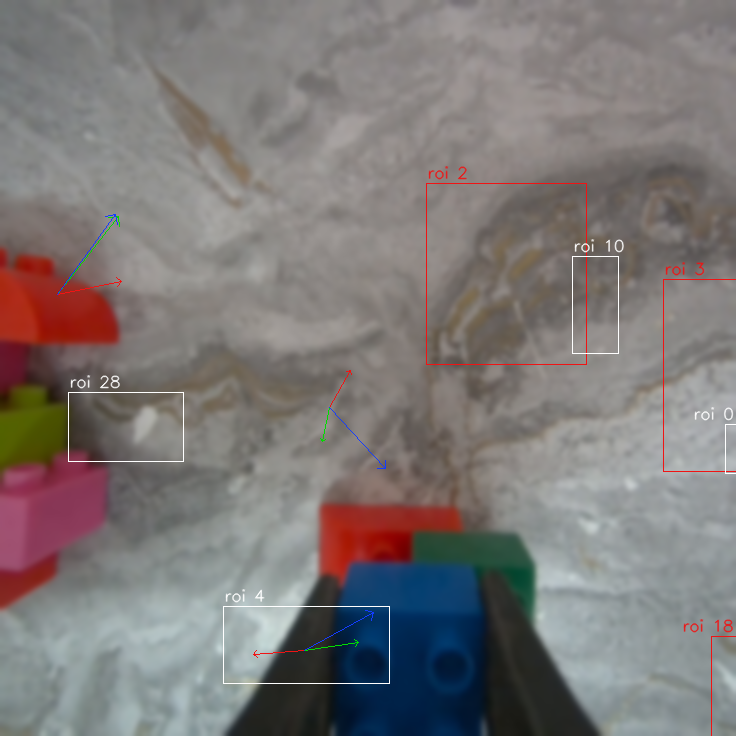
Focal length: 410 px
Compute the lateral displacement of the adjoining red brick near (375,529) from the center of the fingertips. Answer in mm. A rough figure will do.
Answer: left 13 millimetres
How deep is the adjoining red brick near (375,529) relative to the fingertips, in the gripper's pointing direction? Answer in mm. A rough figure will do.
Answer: 29 millimetres
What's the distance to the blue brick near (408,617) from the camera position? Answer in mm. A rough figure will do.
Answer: 76 millimetres
